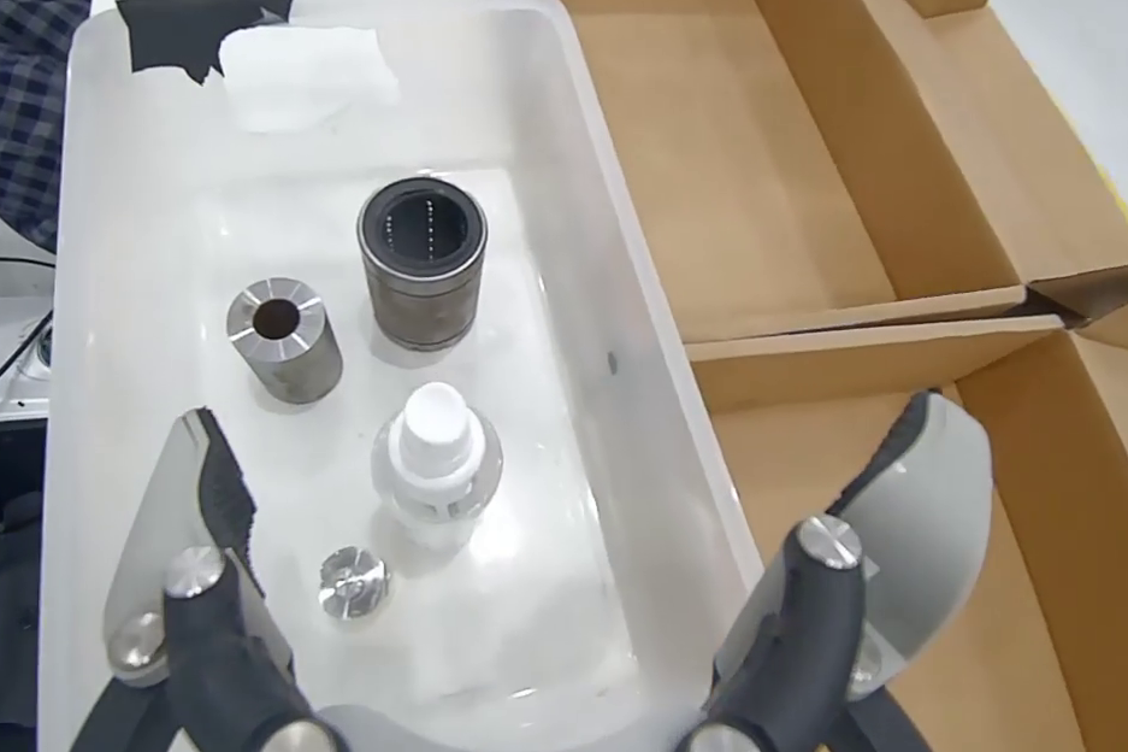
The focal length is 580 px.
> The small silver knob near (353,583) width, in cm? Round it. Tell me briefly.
Probably around 2 cm.
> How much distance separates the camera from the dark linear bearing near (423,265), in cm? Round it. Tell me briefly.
Somewhere near 22 cm.
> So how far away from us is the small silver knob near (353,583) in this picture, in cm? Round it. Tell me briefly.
The depth is 20 cm.
